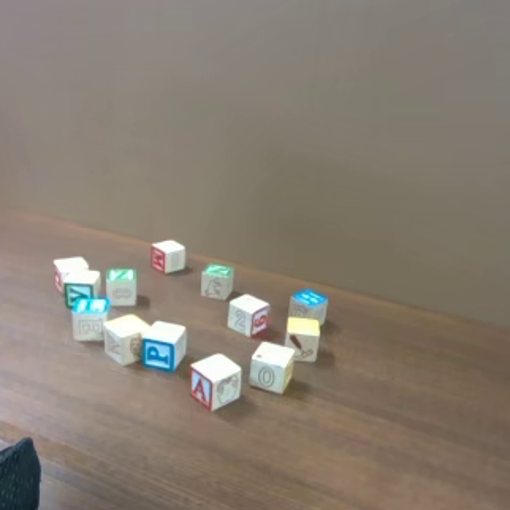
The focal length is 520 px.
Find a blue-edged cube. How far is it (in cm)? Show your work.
Location: (91, 309)
Edges: (91, 298), (91, 339)
Apparent size = 339 - 298 = 41 px
Actual size ≈ 3.8 cm
Depth = focal length × actual size / apparent size = 520 × 3.8 / 41 = 48.2 cm
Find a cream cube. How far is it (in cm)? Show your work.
Location: (122, 330)
Edges: (125, 315), (125, 363)
Apparent size = 363 - 315 = 48 px
Actual size ≈ 4.1 cm
Depth = focal length × actual size / apparent size = 520 × 4.1 / 48 = 44.4 cm
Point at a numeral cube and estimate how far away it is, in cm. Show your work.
Location: (214, 371)
Edges: (216, 355), (216, 409)
Apparent size = 409 - 355 = 54 px
Actual size ≈ 4.2 cm
Depth = focal length × actual size / apparent size = 520 × 4.2 / 54 = 40.4 cm
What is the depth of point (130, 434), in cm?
36.8
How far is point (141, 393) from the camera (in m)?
0.413
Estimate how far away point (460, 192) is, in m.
0.565
